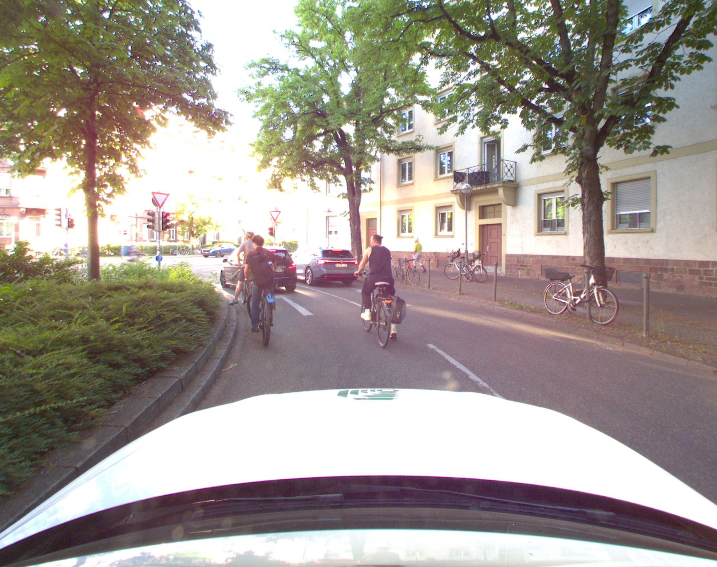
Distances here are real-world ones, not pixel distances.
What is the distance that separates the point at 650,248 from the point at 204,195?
47443 millimetres

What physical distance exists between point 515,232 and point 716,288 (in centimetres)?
720

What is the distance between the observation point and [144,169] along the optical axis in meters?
10.3

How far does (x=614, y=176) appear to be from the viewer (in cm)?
1185

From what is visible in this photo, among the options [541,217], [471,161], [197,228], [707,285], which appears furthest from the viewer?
[197,228]

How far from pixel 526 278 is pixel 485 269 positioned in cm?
185

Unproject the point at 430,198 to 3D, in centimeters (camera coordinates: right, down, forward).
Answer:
(396, -464, 2029)

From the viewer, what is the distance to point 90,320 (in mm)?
4532

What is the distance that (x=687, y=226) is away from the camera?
10022 mm

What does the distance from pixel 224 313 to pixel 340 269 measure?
7151 millimetres

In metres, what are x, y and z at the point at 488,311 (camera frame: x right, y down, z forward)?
(3.10, 0.63, 9.08)

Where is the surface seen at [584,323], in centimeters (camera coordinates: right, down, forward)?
(429, 73, 720)

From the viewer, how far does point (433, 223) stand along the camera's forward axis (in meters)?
20.2

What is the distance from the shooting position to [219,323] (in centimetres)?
648

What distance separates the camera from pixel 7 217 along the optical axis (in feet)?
114

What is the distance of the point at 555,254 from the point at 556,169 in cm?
317

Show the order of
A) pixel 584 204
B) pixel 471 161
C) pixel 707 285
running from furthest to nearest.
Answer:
pixel 471 161 → pixel 707 285 → pixel 584 204

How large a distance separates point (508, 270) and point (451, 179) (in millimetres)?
5752

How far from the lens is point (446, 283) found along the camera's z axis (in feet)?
46.5

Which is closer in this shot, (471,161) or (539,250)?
(539,250)

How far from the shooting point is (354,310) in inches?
355

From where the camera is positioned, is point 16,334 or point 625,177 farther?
point 625,177
